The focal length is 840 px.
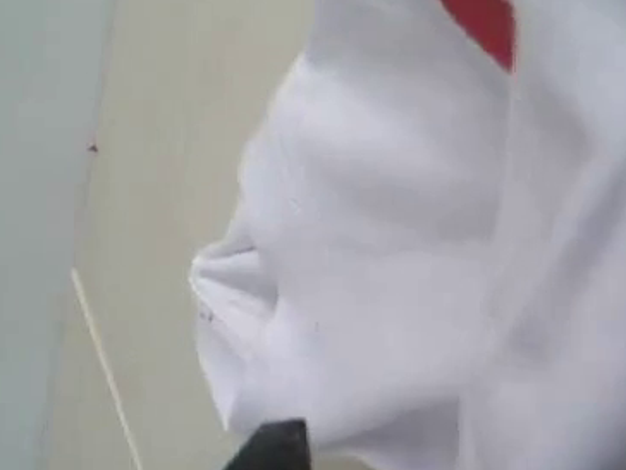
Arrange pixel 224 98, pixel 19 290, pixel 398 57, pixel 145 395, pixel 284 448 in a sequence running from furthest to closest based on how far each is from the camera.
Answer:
pixel 19 290 > pixel 145 395 > pixel 224 98 > pixel 398 57 > pixel 284 448

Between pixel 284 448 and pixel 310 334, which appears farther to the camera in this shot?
pixel 310 334

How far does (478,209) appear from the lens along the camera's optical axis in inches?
7.76

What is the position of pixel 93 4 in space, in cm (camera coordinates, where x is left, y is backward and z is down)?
(12.9, -52.9, -13.7)

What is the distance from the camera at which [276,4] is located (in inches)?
13.53

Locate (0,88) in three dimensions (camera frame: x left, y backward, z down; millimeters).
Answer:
(187, -542, -88)

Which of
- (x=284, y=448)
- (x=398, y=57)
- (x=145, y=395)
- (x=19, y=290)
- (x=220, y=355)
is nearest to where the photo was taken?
(x=284, y=448)

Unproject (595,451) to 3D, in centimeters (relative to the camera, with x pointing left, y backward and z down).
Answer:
(-3.4, -9.8, 2.6)

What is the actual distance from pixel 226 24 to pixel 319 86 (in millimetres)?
163

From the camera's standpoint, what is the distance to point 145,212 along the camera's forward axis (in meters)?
0.50

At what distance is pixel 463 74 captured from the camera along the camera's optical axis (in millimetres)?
191

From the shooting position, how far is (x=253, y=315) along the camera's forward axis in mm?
290

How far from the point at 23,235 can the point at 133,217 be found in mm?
157

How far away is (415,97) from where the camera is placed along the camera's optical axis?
20.8 cm

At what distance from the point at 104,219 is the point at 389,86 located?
1.289 ft

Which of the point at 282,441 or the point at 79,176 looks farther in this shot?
the point at 79,176

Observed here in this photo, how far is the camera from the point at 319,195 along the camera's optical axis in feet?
0.80

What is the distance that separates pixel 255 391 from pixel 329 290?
0.143ft

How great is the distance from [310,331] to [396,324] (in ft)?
0.11

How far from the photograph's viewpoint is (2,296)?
67.9 centimetres

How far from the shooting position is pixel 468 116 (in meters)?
0.19

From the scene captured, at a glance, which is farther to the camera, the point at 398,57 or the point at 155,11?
the point at 155,11

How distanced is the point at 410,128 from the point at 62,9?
0.37 metres
